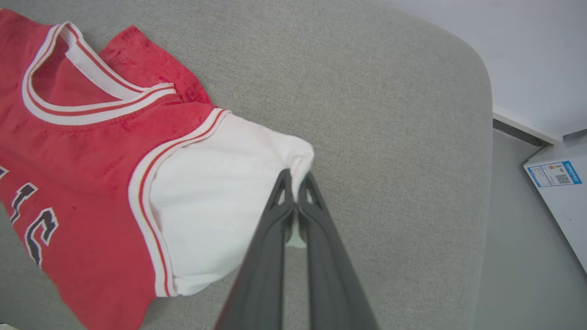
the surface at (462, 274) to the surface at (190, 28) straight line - 41.0cm
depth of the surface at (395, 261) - 22.8cm
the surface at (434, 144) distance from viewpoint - 26.6cm
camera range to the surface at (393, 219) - 23.7cm
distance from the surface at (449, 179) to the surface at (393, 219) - 9.0cm
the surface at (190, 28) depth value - 24.8cm
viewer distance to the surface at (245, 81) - 24.2cm
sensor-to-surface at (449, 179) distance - 26.0cm
